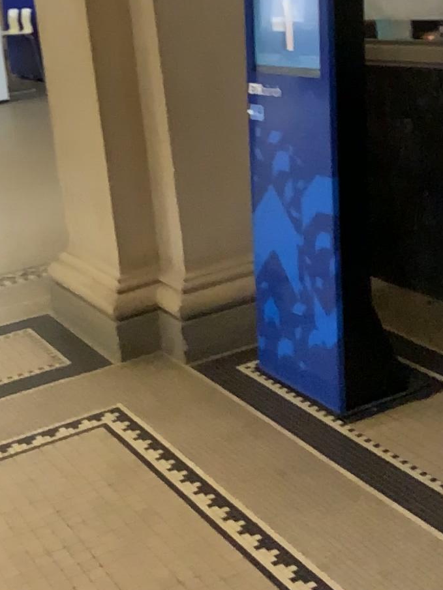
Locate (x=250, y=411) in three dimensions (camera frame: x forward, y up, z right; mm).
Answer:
(3396, -364, 88)

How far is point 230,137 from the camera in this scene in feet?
12.4

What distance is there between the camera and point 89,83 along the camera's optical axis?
371cm

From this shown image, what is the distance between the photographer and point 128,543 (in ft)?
8.92

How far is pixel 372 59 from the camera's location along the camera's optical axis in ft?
13.6

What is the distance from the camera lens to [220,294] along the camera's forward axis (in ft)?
12.9

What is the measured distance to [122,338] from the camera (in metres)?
3.91

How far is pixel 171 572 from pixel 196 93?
1.77m

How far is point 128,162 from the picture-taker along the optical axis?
3.79m

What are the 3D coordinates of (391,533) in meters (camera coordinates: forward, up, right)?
(2.66, -0.57, 0.41)

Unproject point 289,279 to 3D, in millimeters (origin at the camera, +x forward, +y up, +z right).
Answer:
(3306, 50, 211)

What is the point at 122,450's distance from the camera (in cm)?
320

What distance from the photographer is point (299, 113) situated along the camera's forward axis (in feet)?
10.3
